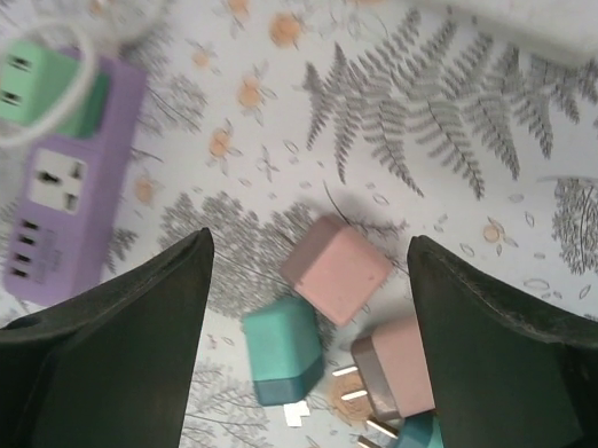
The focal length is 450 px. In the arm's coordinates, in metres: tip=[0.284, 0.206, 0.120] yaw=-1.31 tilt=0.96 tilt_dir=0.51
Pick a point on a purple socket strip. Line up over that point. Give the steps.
Purple socket strip: pixel (64, 215)
Spot straight below the gripper: (375, 230)
Error right in the picture ≈ -0.184 m
Error up in the picture ≈ 0.007 m
Picture right, in the arm's axes = (cos(yaw), sin(yaw)) = (cos(-1.31), sin(-1.31)) = (0.258, -0.966)
Picture up, in the arm's axes = (-sin(yaw), cos(yaw)) = (0.966, 0.258)
Move = error right × picture right + error up × picture up = -0.184 × (0.258, -0.966) + 0.007 × (0.966, 0.258) = (-0.041, 0.180) m
Target = tip + move = (0.284, 0.206) + (-0.041, 0.180) = (0.243, 0.386) m
Distance to move = √((-0.041)² + 0.180²) = 0.185 m
Lined up to begin with (within 0.02 m)? 0.185 ≥ 0.02, so no
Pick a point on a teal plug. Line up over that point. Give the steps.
Teal plug: pixel (281, 331)
Spot straight below the gripper: (375, 230)
Error right in the picture ≈ -0.038 m
Error up in the picture ≈ -0.048 m
Picture right, in the arm's axes = (cos(yaw), sin(yaw)) = (cos(-1.31), sin(-1.31)) = (0.258, -0.966)
Picture up, in the arm's axes = (-sin(yaw), cos(yaw)) = (0.966, 0.258)
Move = error right × picture right + error up × picture up = -0.038 × (0.258, -0.966) + (-0.048) × (0.966, 0.258) = (-0.056, 0.024) m
Target = tip + move = (0.284, 0.206) + (-0.056, 0.024) = (0.228, 0.230) m
Distance to move = √((-0.056)² + 0.024²) = 0.061 m
Lined up to begin with (within 0.02 m)? 0.061 ≥ 0.02, so no
